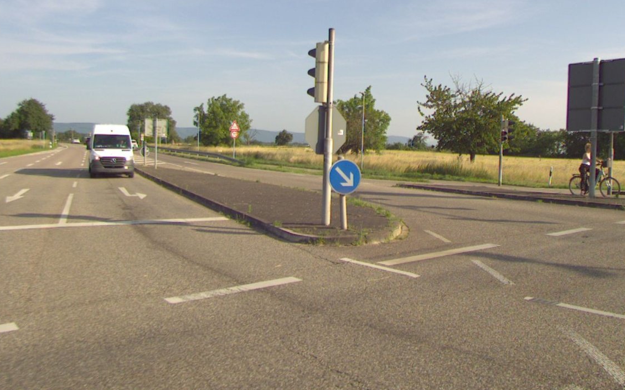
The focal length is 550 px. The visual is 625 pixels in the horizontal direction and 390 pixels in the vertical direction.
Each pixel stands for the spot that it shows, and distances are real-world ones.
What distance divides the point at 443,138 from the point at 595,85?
29.7 metres

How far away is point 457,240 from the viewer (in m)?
9.56

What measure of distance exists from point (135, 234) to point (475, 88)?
136 ft

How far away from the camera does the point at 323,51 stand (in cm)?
1032

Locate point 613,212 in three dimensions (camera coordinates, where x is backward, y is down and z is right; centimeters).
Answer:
(-1391, 43, 773)

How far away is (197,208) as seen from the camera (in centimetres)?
1415

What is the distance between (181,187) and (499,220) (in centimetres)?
1122

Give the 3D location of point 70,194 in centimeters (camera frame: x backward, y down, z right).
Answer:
(-1785, -4, -773)

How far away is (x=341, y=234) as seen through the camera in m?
9.22

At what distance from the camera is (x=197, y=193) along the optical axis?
1700cm

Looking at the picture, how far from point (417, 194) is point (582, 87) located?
654 cm

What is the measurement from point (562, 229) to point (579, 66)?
376 inches

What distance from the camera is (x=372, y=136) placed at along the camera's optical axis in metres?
48.9

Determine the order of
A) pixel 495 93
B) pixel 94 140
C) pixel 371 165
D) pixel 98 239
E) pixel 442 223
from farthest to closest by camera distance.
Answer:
pixel 495 93 → pixel 371 165 → pixel 94 140 → pixel 442 223 → pixel 98 239

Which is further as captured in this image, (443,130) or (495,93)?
(495,93)

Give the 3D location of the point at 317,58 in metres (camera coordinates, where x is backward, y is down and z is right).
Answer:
(-10.30, -2.49, 0.10)

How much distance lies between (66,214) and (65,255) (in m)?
5.41

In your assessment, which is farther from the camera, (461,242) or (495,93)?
(495,93)

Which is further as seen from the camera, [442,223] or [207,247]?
[442,223]

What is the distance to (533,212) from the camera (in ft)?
46.2

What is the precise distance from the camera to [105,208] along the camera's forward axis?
46.8 ft

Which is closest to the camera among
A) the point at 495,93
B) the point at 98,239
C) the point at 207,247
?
the point at 207,247

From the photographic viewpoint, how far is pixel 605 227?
1119 cm
